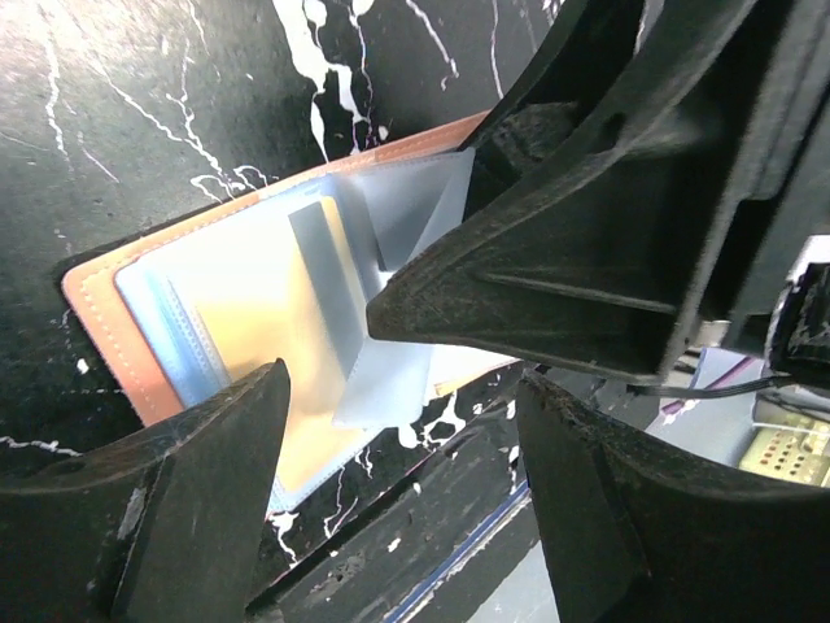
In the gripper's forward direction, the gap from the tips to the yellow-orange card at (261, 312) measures 1.9 cm.
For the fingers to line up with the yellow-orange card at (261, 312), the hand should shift 4.3 cm to the left.
